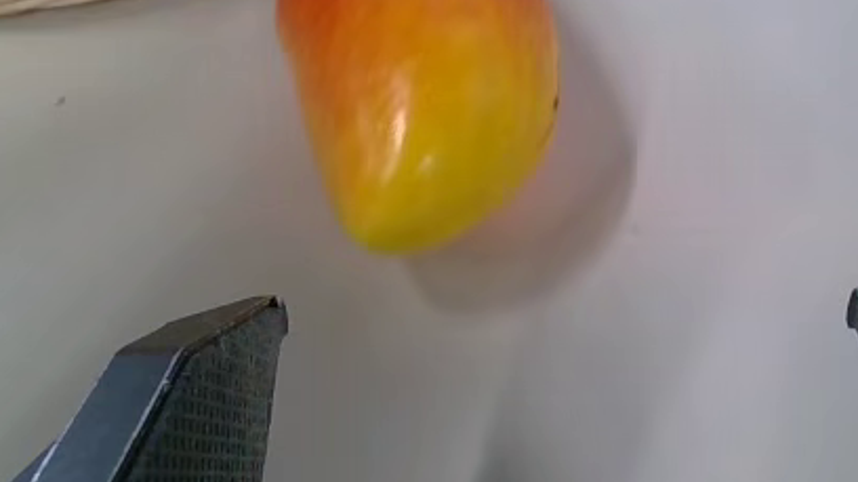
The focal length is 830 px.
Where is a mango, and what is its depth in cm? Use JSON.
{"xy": [415, 19], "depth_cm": 14.8}
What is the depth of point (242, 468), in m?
0.085
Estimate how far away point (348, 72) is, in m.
0.150
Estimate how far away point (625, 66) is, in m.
0.214
